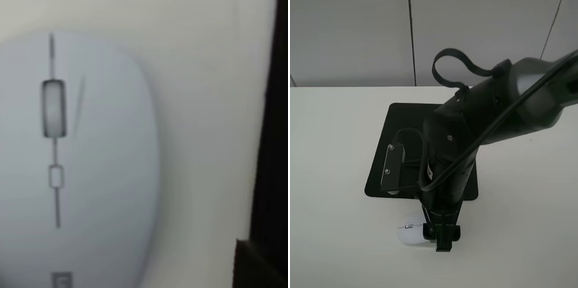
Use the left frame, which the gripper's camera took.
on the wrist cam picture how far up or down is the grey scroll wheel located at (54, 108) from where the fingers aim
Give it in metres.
0.046 up
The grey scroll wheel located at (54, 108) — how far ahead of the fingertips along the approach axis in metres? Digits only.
0.008
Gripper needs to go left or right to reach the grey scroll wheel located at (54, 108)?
left
